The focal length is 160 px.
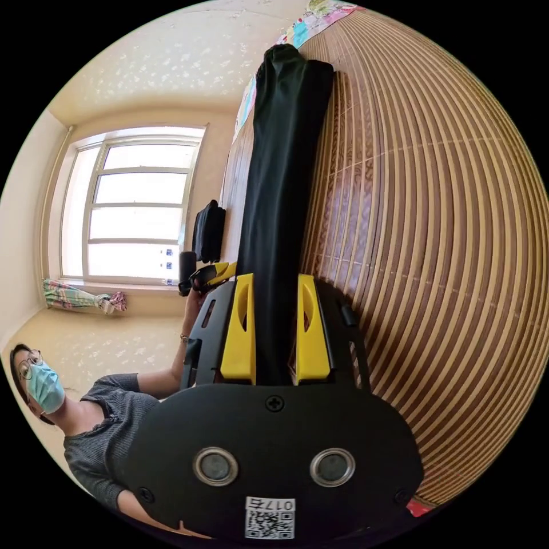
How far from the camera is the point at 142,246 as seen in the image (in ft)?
4.700

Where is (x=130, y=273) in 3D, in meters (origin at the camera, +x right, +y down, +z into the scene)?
(-1.703, -0.088, 1.429)

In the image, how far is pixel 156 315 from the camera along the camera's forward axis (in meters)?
1.511

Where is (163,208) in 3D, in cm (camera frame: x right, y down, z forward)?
(-126.2, -81.4, 144.2)

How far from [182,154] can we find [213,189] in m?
0.721

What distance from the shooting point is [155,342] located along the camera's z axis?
1.111 m

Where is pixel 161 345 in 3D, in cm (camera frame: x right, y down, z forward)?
(-97.7, 55.5, 110.7)

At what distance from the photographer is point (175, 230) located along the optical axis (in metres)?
1.550

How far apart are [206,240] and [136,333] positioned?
4.123 feet

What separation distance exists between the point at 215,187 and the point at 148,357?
5.538ft

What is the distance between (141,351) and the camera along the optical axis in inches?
38.25

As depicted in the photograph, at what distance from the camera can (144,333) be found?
1.182m

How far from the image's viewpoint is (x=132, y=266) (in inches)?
56.25

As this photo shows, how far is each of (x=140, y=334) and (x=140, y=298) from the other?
1.481 ft

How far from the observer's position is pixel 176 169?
54.38 inches

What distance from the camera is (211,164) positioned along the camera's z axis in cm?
133.5
